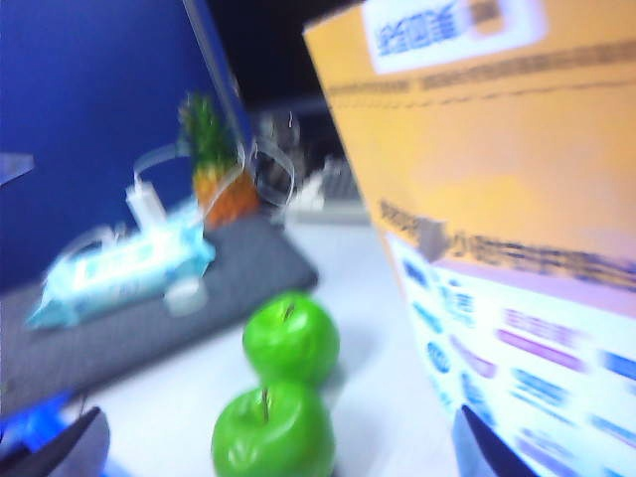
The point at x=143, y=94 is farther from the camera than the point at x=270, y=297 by 11 inches.
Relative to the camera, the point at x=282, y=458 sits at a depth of 10 inches.
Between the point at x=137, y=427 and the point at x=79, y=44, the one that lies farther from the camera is the point at x=79, y=44.
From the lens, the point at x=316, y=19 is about 22 inches away.
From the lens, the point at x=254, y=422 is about 11 inches away.
